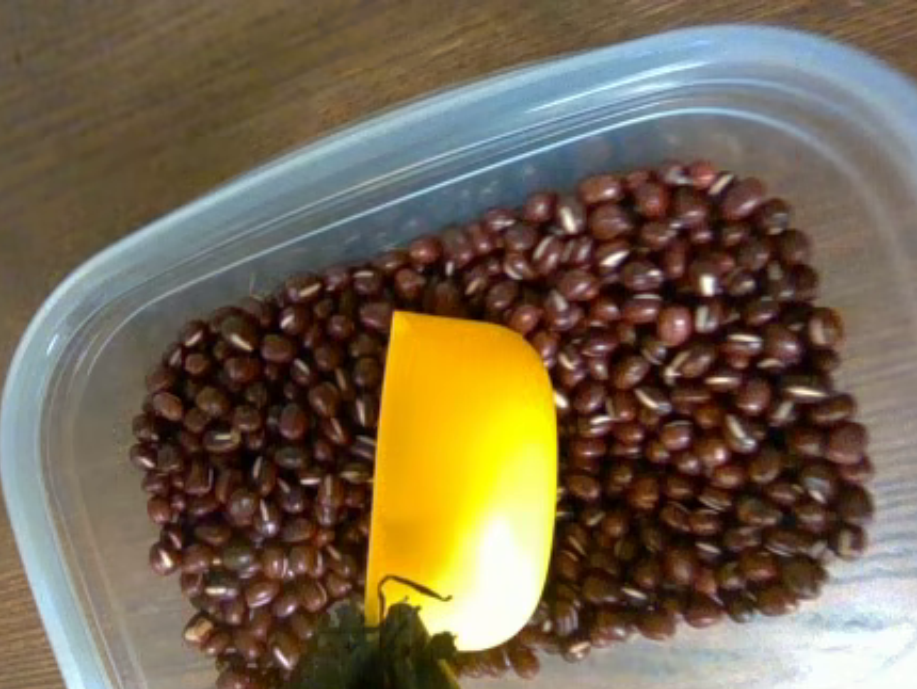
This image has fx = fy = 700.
**Question:** Please estimate the real-world length of the yellow scoop near (463,487), taking its longest visible dimension. Roughly is fine. Say it as you would aloud.
**Answer:** five centimetres

**Question:** is the yellow scoop near (463,487) over 1.4 centimetres wide
**Answer:** yes

**Question:** How far into the scene is the bowl near (881,675), counting from the camera? Roughly is fine. Say it as you would aloud.
**Answer:** seventeen centimetres

**Question:** How far into the scene is the yellow scoop near (463,487), counting from the camera? Roughly is fine. Say it as you would aloud.
**Answer:** eleven centimetres

